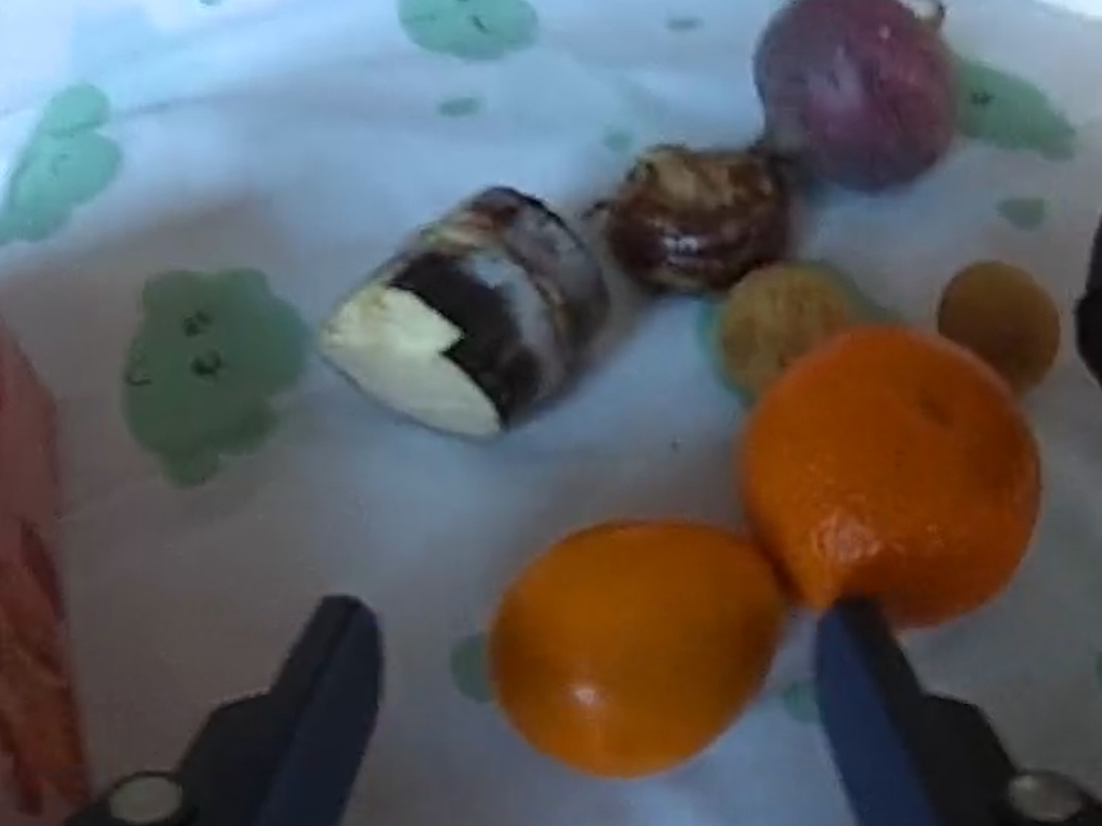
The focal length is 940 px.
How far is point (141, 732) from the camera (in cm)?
13.4
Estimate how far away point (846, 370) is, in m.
0.133
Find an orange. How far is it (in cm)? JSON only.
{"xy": [638, 645], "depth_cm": 11.3}
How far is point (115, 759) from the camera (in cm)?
13.0
